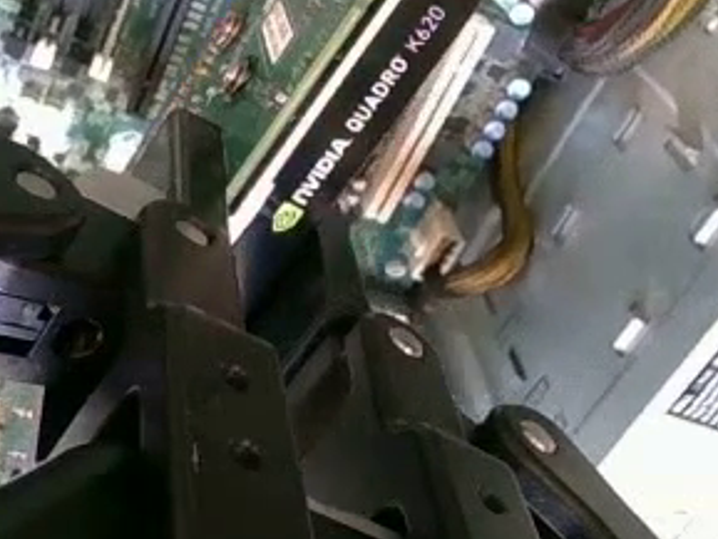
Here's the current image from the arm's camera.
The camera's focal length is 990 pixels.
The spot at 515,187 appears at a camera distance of 15 inches.
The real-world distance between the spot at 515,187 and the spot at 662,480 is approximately 5 inches.
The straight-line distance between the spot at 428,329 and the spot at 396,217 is 2 inches.
